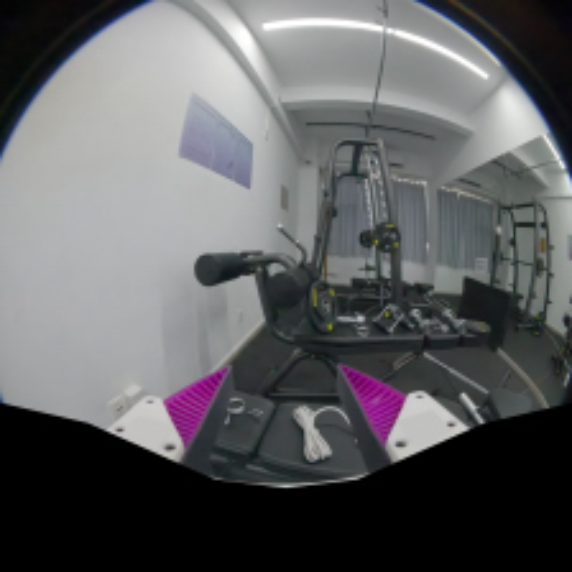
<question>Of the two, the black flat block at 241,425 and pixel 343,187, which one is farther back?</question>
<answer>pixel 343,187</answer>
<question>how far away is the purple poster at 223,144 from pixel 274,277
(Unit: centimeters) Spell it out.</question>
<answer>one hundred nine centimetres</answer>
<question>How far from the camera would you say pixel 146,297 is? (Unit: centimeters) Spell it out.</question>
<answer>eighty-six centimetres</answer>
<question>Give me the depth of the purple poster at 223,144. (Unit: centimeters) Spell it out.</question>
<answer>one hundred twenty-six centimetres</answer>
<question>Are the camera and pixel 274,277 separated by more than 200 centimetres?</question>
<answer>no</answer>
